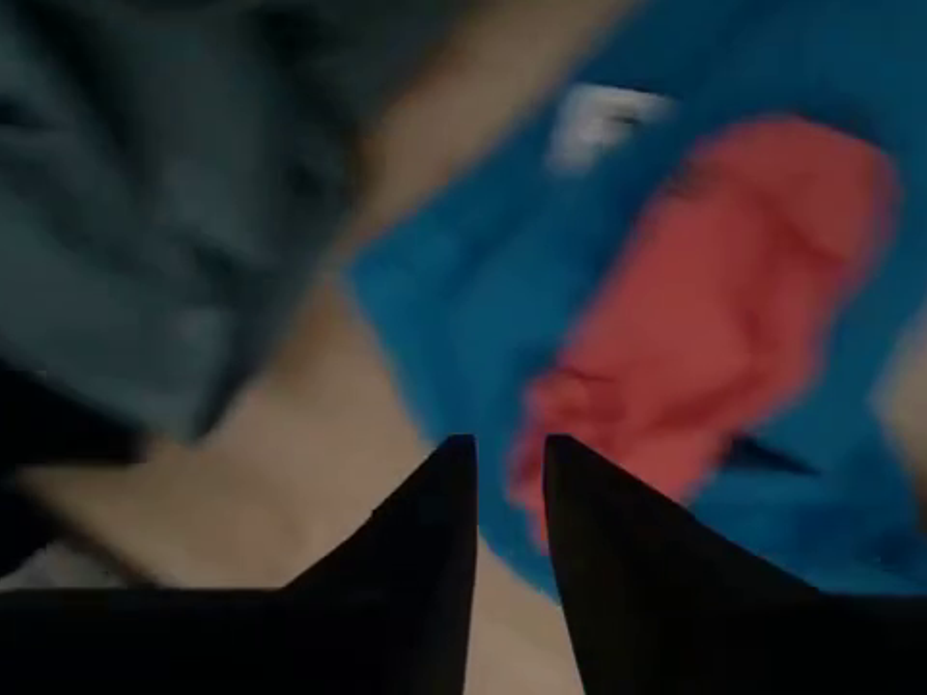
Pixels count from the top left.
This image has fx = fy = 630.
Would the gripper still be short of the bright blue garment at (912, 116) after advancing 5 in in the direction it points? no
How far left or right of the fingertips is the bright blue garment at (912, 116)? The side offset from the fingertips to the bright blue garment at (912, 116) works out to 4.3 in right.
Find how much the bright blue garment at (912, 116) is above or below the end effector axis, per the wrist camera. In the wrist camera image, the vertical offset of the bright blue garment at (912, 116) from the gripper's pointing line is 2.2 in up.
